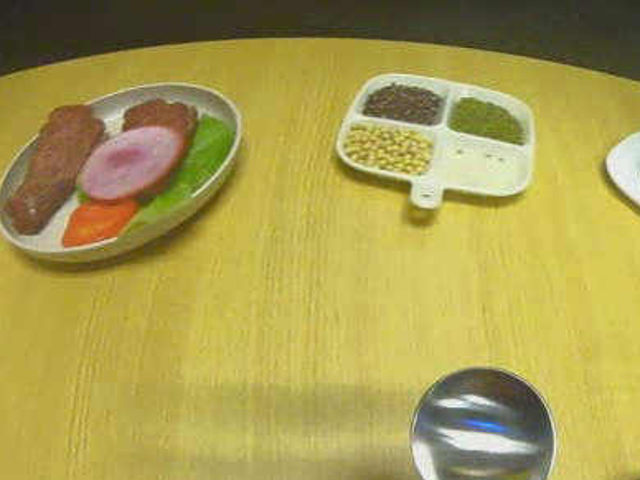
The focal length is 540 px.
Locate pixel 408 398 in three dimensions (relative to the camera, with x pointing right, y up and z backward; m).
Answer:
(0.051, -0.108, -0.308)

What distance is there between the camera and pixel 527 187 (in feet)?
1.49

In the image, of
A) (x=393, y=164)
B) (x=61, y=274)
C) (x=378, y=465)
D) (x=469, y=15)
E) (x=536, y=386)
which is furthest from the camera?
(x=469, y=15)

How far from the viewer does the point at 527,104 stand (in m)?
0.55

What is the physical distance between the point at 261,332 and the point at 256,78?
1.151 ft

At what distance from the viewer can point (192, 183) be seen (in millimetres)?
410

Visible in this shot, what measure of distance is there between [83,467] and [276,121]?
0.37 metres

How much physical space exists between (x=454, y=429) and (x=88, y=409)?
0.27m

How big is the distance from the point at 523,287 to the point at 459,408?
0.27 metres

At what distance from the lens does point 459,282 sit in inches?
14.72

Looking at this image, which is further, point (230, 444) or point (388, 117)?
point (388, 117)

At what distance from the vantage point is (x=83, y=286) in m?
0.38

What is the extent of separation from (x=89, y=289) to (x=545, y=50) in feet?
1.91

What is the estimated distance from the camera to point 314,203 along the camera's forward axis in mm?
430

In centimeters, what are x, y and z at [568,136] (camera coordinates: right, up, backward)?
(24.2, 13.6, -51.8)

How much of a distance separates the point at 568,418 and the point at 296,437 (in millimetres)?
171

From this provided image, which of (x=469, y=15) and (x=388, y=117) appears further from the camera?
(x=469, y=15)

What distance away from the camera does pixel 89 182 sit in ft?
1.34

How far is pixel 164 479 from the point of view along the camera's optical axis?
27.5 cm

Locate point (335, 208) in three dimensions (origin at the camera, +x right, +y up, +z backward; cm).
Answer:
(1.1, 2.8, -42.7)

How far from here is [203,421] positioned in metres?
0.30

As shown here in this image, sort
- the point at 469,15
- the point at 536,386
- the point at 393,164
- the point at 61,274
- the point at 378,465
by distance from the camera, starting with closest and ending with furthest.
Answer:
the point at 378,465
the point at 536,386
the point at 61,274
the point at 393,164
the point at 469,15

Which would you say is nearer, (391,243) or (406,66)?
(391,243)
